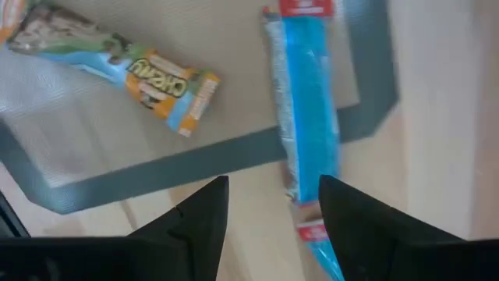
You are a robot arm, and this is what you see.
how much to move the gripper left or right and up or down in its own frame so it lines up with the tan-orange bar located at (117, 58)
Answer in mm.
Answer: 90mm to the left, 49mm up
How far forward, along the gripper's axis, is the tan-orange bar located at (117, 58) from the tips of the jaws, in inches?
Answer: 2.4in
